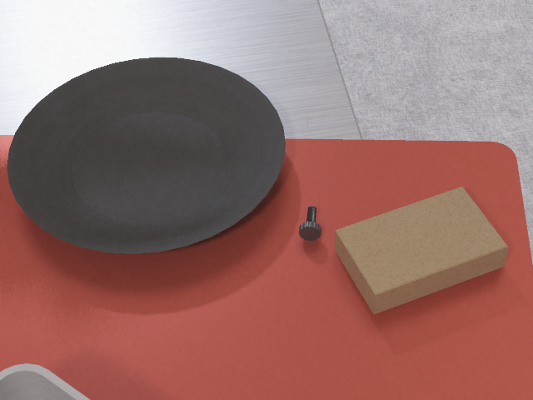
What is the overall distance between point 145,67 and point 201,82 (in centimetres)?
4.5

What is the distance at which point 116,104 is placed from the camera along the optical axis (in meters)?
0.761

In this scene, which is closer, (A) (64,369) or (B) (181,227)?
(A) (64,369)

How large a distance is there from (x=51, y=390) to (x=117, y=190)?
0.667 feet

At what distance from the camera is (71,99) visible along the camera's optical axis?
0.754 m

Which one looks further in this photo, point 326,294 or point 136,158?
point 136,158

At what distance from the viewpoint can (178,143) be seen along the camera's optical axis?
73.7cm

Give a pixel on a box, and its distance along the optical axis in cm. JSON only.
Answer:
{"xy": [420, 249], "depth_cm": 64.2}

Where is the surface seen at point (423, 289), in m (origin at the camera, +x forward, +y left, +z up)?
(0.638, -0.096, -0.055)

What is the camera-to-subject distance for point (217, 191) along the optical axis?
2.309 ft

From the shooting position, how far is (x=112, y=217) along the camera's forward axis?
0.692 metres

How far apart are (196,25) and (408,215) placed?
0.898ft

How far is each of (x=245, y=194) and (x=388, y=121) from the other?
4.213ft

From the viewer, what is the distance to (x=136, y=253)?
2.123 feet

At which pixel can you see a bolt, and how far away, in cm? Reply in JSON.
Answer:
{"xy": [311, 226], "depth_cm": 66.7}

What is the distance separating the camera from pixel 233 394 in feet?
1.973

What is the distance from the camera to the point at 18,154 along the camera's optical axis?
2.338 ft

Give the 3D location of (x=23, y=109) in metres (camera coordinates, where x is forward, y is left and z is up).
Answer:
(0.776, 0.181, 0.067)

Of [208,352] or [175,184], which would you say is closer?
[208,352]
